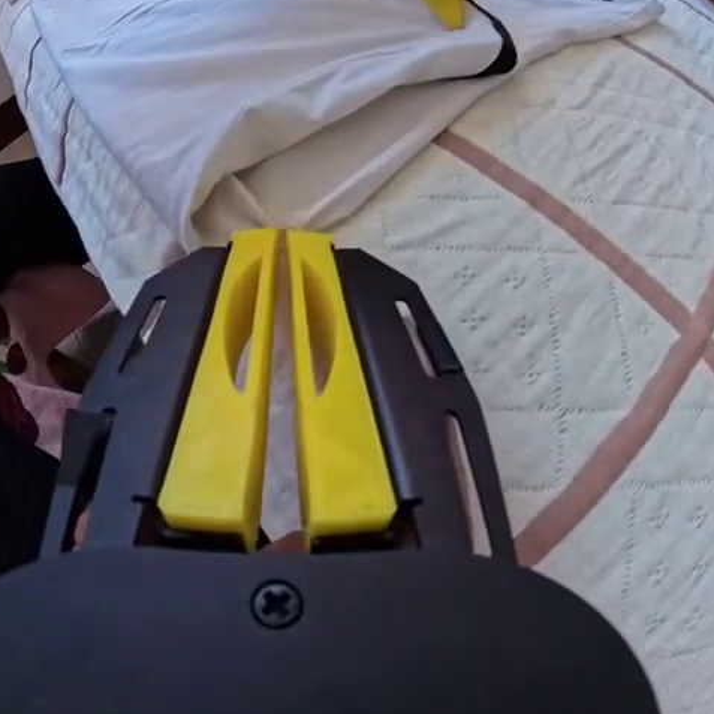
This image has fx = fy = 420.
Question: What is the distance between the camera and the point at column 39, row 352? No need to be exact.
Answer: About 470 millimeters

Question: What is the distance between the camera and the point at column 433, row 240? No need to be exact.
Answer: About 168 millimeters

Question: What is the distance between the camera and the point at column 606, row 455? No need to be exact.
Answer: About 138 millimeters

